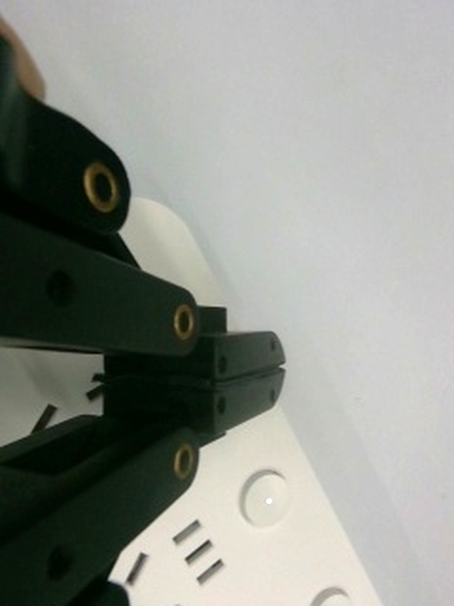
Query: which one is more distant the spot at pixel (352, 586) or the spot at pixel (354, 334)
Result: spot at pixel (354, 334)
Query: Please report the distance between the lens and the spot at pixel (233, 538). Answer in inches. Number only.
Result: 4.0
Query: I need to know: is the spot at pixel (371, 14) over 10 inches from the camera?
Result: No.
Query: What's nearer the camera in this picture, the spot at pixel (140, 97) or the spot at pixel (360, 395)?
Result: spot at pixel (140, 97)
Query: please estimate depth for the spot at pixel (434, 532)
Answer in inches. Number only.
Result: 6.9
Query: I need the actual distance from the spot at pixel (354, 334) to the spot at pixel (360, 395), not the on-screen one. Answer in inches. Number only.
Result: 1.0
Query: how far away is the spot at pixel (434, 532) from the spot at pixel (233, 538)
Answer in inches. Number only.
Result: 4.9
